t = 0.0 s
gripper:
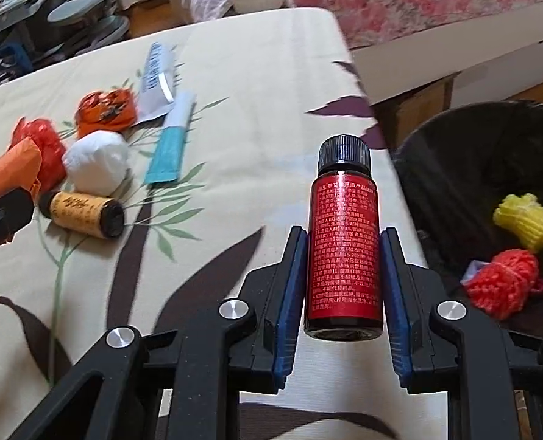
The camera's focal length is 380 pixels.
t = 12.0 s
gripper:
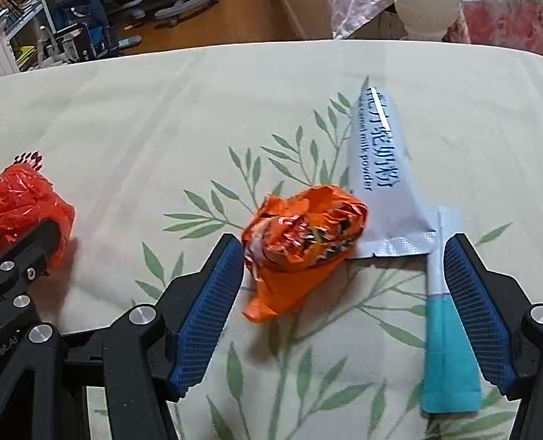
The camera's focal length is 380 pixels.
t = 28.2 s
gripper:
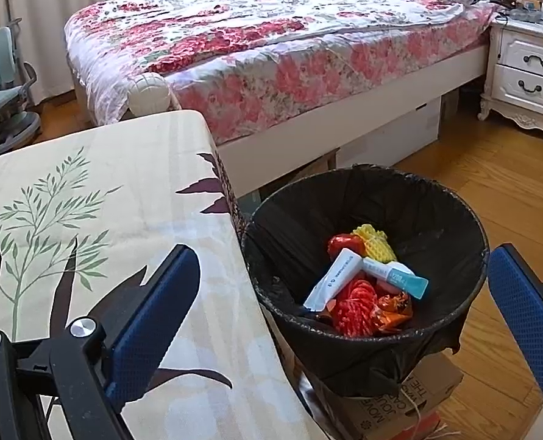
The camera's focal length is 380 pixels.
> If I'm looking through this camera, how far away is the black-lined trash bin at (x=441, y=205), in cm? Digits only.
44.3
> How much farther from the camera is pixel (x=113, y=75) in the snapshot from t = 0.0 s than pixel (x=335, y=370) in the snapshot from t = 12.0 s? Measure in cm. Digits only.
22.5
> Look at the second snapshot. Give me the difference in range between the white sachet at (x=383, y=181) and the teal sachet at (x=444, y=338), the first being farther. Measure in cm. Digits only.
4.0
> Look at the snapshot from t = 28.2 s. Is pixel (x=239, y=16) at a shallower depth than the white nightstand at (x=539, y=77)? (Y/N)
Y
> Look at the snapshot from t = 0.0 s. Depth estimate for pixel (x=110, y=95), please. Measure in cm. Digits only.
26.2
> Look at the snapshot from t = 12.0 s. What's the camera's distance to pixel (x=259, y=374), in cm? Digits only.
14.6
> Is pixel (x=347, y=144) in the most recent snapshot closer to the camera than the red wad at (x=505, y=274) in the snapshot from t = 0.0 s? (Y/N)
N
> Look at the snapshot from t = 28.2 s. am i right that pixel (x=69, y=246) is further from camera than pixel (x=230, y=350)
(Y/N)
Y
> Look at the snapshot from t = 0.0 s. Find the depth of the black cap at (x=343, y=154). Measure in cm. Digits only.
13.0
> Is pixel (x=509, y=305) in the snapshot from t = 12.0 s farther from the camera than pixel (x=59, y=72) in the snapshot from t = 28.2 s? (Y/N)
N
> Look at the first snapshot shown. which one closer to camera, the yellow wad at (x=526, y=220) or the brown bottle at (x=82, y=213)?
brown bottle
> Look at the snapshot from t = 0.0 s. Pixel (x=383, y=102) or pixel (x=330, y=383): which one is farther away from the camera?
pixel (x=383, y=102)
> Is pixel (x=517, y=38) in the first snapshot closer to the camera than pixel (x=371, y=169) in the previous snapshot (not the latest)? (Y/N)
N
